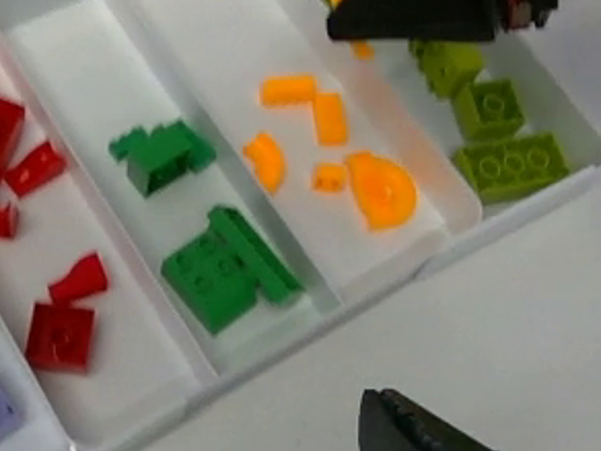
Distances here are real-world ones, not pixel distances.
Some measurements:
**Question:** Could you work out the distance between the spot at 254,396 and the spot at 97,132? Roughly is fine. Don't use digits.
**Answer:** seven inches

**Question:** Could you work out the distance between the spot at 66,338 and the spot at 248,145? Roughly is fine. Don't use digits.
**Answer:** seven inches

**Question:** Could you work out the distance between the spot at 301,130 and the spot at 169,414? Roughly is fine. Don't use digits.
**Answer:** eight inches

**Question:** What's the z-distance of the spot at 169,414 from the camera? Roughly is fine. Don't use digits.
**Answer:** fifteen inches

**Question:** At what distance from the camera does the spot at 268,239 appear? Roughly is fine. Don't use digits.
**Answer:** nineteen inches

